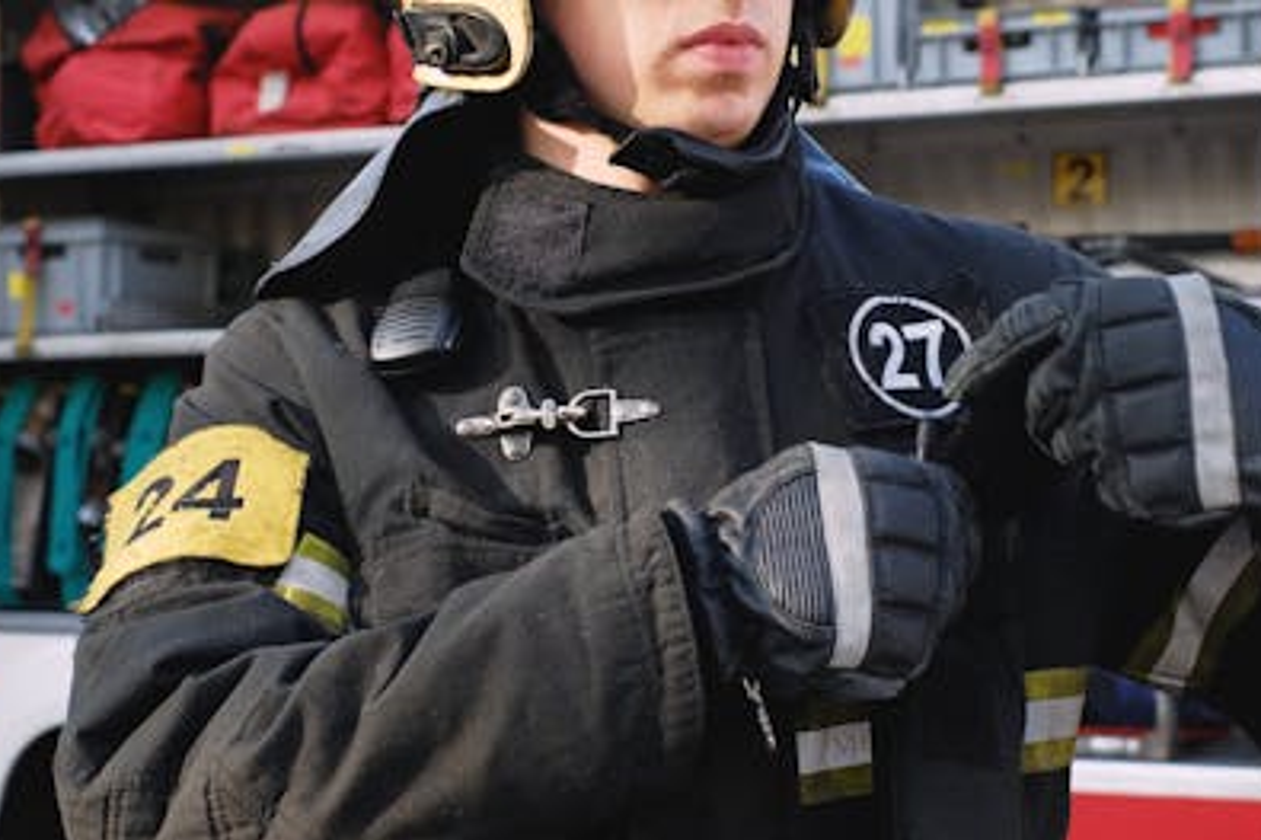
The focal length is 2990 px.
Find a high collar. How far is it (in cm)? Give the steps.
Location: (624, 237)
Opposite edges: (464, 247), (802, 228)
Size in pixels = sqrt((802 - 464)**2 + (247 - 228)**2) = 339 px
Actual size ~ 18.0 cm
Distance from the camera = focal length * actual size / size in pixels = 2990 * 18.0 / 339 = 158.8 cm
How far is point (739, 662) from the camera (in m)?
1.401
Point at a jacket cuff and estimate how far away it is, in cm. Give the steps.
Location: (668, 646)
Opposite edges: (649, 512), (684, 777)
Size in pixels = sqrt((684 - 649)**2 + (777 - 512)**2) = 267 px
Actual size ~ 12.3 cm
Distance from the camera = focal length * actual size / size in pixels = 2990 * 12.3 / 267 = 137.7 cm
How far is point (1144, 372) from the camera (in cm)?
141.4
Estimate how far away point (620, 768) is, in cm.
138.2
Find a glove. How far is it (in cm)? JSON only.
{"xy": [1166, 397], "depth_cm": 141.0}
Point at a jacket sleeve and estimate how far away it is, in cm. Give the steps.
Location: (368, 707)
Opposite edges: (62, 739), (694, 675)
Size in pixels = sqrt((694 - 62)**2 + (739 - 675)**2) = 635 px
Actual size ~ 29.7 cm
Distance from the camera = focal length * actual size / size in pixels = 2990 * 29.7 / 635 = 139.8 cm
